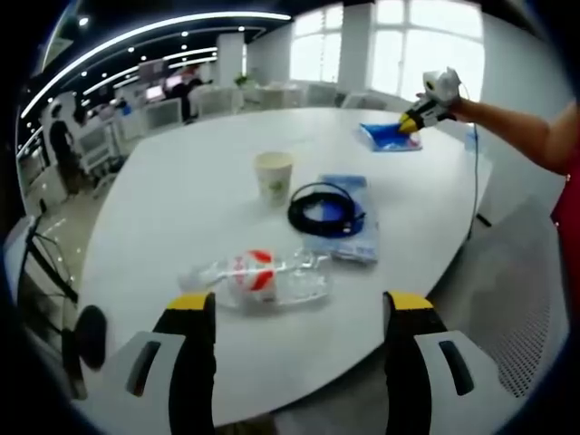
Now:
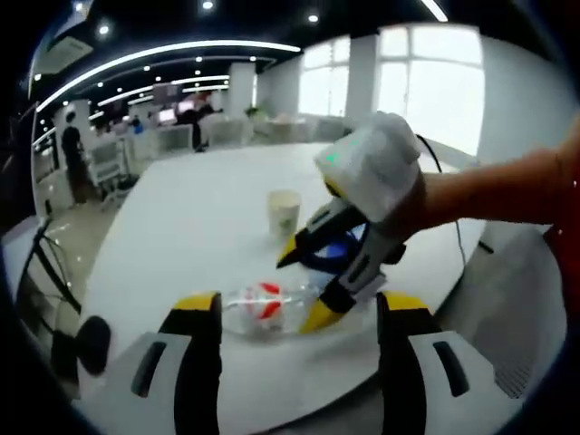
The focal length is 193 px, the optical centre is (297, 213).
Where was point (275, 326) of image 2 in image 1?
[268, 298]
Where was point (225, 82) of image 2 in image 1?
[213, 53]
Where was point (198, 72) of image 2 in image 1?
[184, 46]
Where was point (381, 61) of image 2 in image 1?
[376, 28]
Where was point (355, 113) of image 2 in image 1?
[348, 79]
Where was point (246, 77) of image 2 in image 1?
[234, 47]
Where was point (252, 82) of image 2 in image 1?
[241, 51]
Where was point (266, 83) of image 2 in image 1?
[256, 52]
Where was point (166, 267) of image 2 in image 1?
[155, 243]
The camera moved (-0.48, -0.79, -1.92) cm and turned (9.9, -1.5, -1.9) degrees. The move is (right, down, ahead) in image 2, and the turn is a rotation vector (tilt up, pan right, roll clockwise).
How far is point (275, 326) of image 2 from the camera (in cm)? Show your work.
Match in image 1: (268, 298)
Lens distortion: too large to triangulate
Depth by eye ~ 18.8 cm
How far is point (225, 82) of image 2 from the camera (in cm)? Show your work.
Match in image 1: (213, 53)
Lens distortion: too large to triangulate
Depth by eye ~ 484.5 cm
